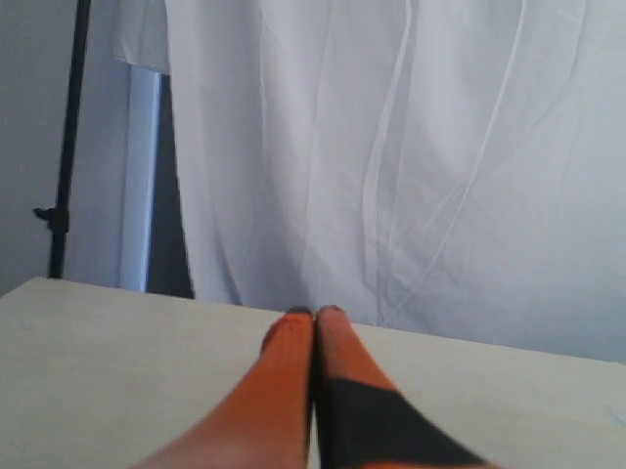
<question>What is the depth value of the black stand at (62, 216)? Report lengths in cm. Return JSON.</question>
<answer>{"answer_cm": 77.9}</answer>
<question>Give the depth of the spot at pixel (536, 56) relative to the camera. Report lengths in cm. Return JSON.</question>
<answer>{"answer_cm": 68.4}</answer>
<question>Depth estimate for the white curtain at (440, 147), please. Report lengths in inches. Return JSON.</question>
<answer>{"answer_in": 28.9}</answer>
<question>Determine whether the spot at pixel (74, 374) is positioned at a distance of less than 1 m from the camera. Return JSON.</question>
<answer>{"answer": true}</answer>
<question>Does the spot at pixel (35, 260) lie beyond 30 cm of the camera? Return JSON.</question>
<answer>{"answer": true}</answer>
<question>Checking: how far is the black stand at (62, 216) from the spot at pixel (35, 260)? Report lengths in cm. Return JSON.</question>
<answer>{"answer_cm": 8.4}</answer>
